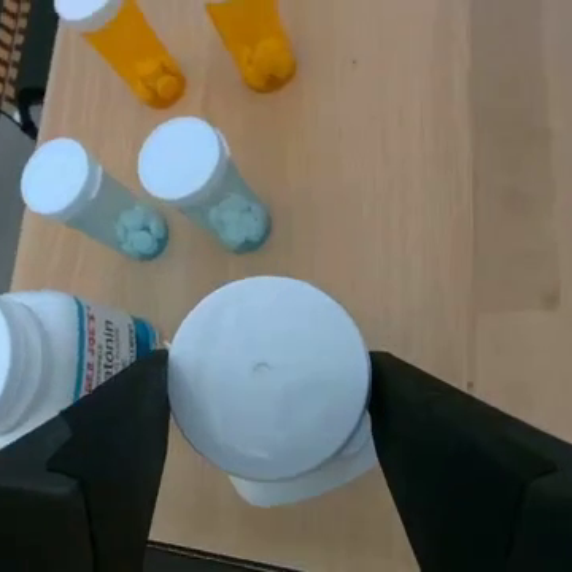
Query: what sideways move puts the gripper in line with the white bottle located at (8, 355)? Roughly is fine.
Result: Left 6cm
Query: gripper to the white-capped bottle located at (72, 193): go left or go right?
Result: Left
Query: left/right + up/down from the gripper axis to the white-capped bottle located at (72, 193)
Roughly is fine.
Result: Left 6cm, up 3cm
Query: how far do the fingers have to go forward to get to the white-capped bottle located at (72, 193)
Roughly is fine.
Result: Approximately 6cm
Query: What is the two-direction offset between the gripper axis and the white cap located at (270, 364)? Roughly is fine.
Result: Left 0cm, up 1cm
